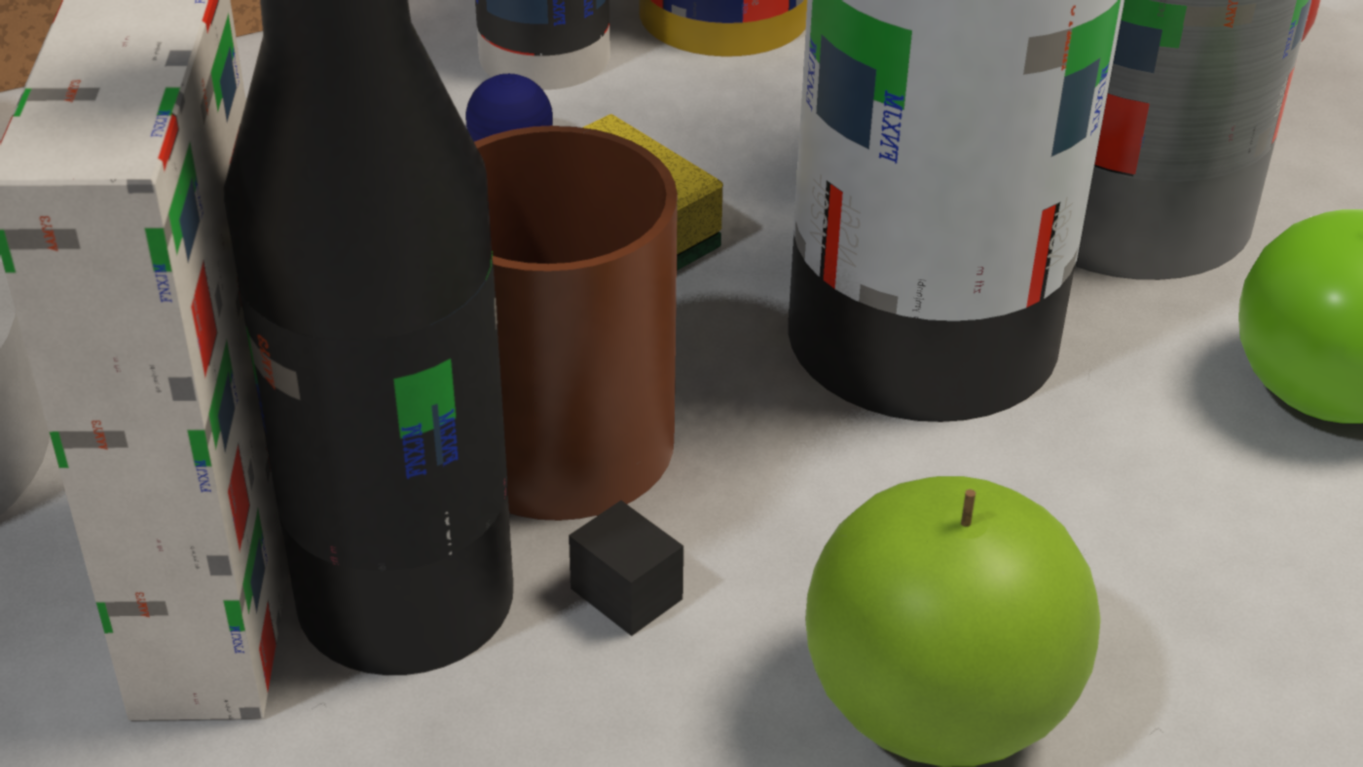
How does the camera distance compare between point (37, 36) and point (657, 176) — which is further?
point (37, 36)

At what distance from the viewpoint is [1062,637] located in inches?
17.67

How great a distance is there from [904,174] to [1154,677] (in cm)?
15.2

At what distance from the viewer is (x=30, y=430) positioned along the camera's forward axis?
1.823ft

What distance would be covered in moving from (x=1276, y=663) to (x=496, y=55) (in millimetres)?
372

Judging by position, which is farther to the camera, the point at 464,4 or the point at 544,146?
the point at 464,4

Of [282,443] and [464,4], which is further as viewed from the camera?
[464,4]

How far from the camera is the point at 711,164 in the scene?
690 millimetres

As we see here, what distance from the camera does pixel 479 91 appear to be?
2.211 ft

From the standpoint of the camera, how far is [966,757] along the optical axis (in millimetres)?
459

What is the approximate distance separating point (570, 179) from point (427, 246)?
5.33 inches

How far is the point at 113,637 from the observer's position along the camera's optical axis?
0.47 m

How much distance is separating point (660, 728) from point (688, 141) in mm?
275

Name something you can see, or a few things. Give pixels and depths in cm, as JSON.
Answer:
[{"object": "ball", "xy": [506, 106], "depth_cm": 66.7}]

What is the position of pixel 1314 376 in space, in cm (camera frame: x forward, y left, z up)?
(55.7, -18.5, 0.2)

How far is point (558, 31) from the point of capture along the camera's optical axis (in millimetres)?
711

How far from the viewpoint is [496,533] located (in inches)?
19.55

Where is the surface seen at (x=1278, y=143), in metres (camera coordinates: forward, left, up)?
(0.705, -0.221, 0.089)
